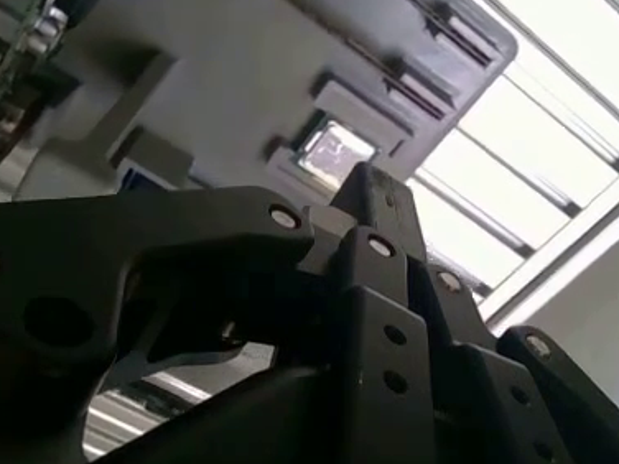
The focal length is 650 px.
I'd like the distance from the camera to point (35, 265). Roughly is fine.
0.08 m

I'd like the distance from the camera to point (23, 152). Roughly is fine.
0.39 m

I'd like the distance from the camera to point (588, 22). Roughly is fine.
0.33 m

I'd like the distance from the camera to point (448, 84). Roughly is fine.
0.34 m

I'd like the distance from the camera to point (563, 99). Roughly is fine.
0.36 m

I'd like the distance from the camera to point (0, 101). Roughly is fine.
0.30 m

